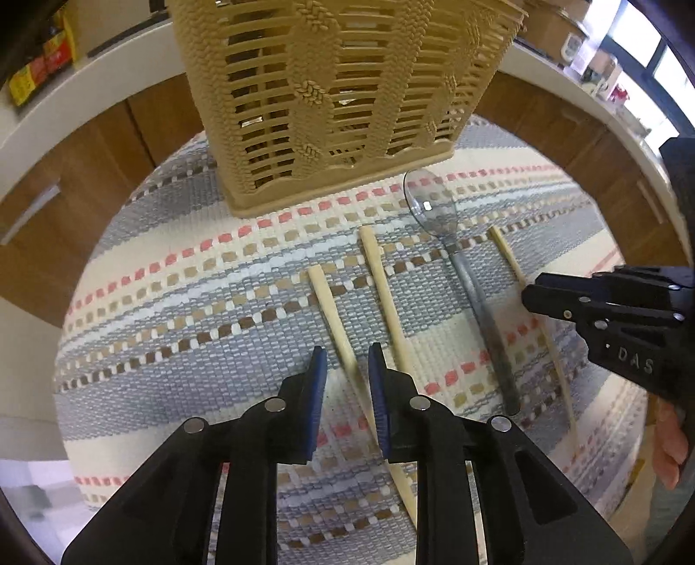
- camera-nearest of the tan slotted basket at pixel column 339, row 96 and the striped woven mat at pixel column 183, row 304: The tan slotted basket
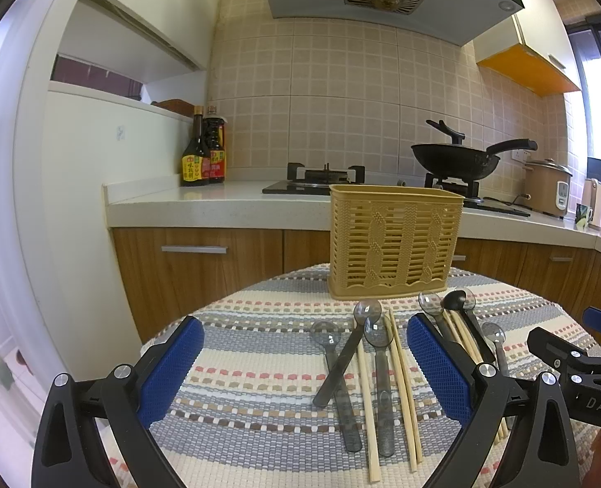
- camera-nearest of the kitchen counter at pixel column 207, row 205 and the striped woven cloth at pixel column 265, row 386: The striped woven cloth
